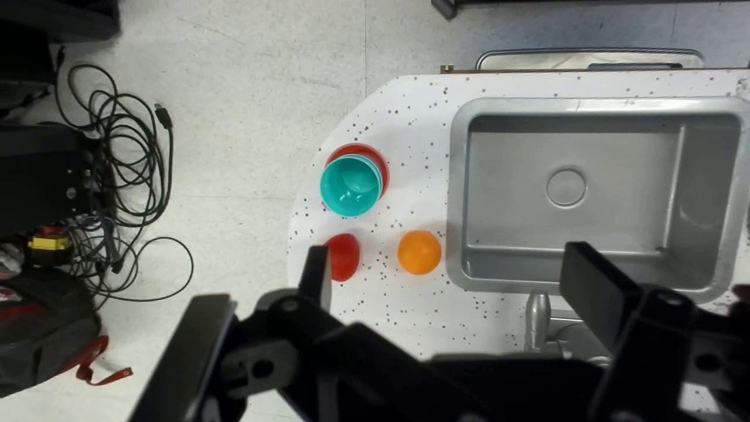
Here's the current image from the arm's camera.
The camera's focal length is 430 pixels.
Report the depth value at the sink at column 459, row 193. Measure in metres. 0.409 metres
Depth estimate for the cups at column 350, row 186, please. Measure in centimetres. 35.0 centimetres
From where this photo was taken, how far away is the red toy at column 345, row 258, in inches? 16.3 inches
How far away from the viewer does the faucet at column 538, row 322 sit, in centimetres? 36.9 centimetres
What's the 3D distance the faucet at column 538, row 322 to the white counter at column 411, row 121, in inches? 8.3 inches
